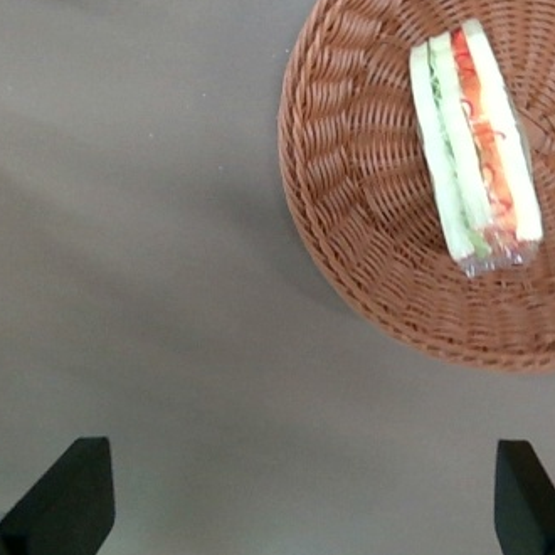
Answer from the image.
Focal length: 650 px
Query: Report the distance the sandwich located at x=475, y=145 lies ahead of the fingertips along the gripper's heading. I need it in cm. Roughly is fine. Tell me briefly.
Result: Around 20 centimetres to go.
Query: Test item: indicate whether the sandwich located at x=475, y=145 is located left or right of the gripper. Tell me briefly.
Result: Should be right.
